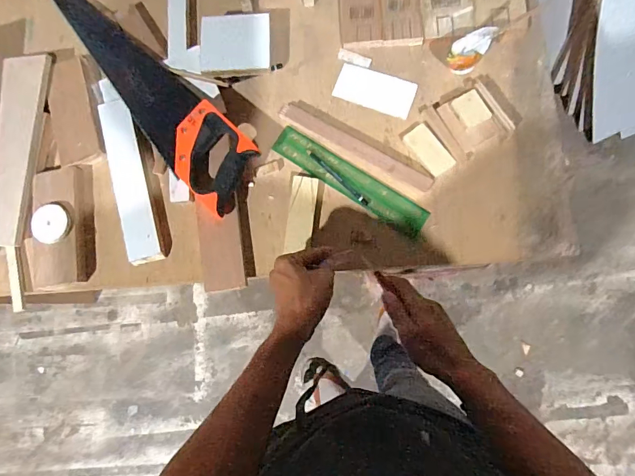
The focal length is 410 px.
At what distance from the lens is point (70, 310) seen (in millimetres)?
1370

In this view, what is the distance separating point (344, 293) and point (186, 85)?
2.984 feet

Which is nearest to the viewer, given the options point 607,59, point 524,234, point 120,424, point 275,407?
point 275,407

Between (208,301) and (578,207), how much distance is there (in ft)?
4.032

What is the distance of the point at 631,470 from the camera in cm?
123.4

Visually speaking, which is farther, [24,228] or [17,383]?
[17,383]

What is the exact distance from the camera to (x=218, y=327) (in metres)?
1.382

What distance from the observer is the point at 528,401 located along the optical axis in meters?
1.266

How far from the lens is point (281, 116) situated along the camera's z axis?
2.054 ft

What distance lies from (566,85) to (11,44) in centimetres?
144.6

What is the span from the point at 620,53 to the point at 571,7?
0.620ft

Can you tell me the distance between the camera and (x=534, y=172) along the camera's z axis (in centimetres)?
60.0

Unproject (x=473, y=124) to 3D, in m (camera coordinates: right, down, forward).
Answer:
(0.220, -0.161, 0.585)

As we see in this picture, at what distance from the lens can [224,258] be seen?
0.581 metres

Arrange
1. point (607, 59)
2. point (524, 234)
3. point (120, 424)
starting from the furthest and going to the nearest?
point (120, 424) → point (607, 59) → point (524, 234)

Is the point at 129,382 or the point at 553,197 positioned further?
the point at 129,382

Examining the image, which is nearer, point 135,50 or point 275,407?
point 275,407

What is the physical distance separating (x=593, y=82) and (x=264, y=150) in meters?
1.102

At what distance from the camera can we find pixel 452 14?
0.615 metres

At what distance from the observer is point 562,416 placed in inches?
49.63

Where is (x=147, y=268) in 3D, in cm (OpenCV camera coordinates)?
(-25.4, 4.6, 60.2)

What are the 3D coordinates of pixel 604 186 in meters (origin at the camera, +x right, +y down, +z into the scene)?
(0.898, -0.162, 1.316)

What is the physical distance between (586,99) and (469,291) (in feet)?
2.225
